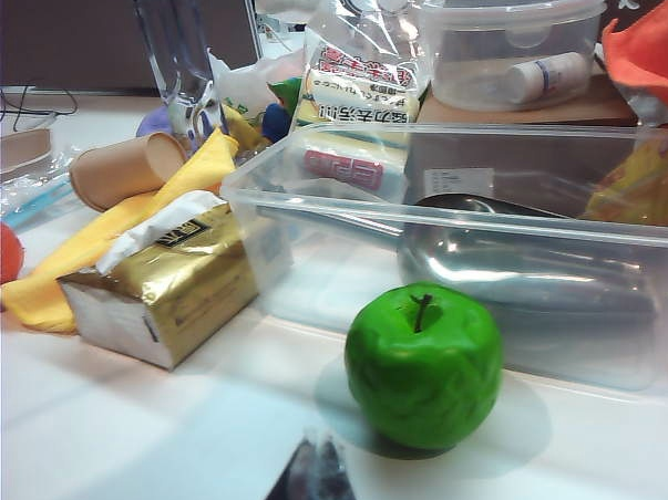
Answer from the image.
Q: Left or right of the claw is the box at pixel <587, 294>?
A. right
B. left
A: A. right
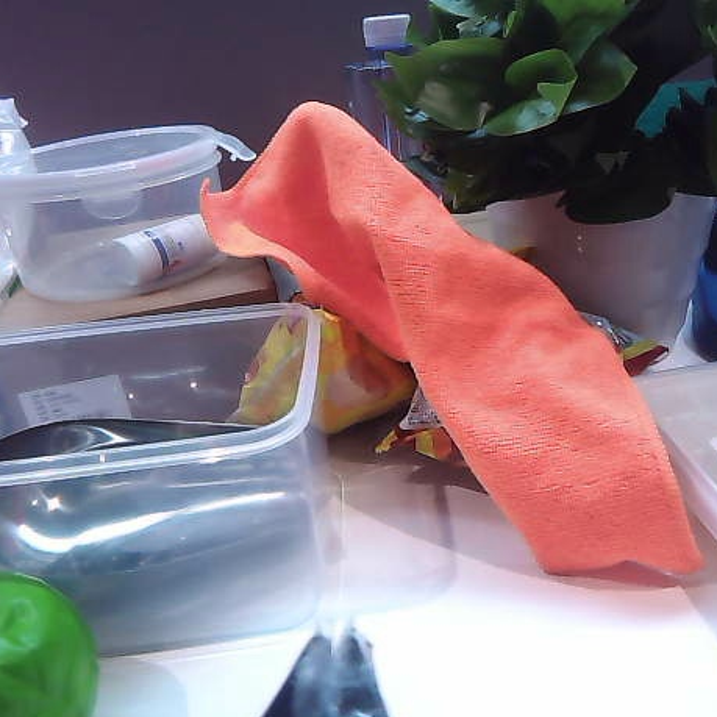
Q: Left or right of the claw is the box at pixel <185, 542>?
A. right
B. left
A: B. left
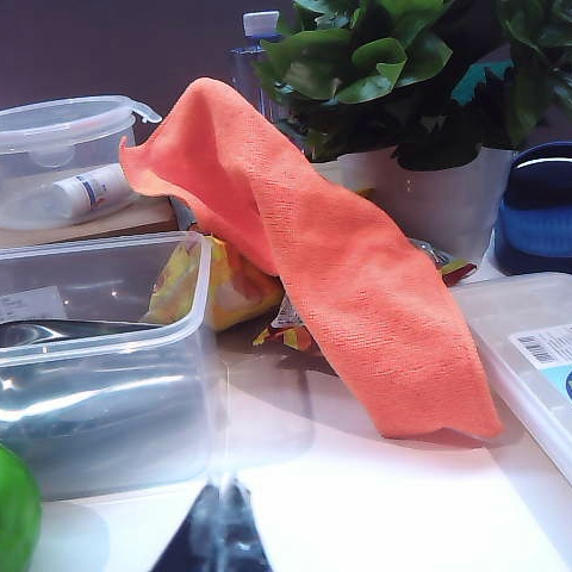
Q: Left or right of the claw is the box at pixel <104, 414>?
A. right
B. left
A: B. left
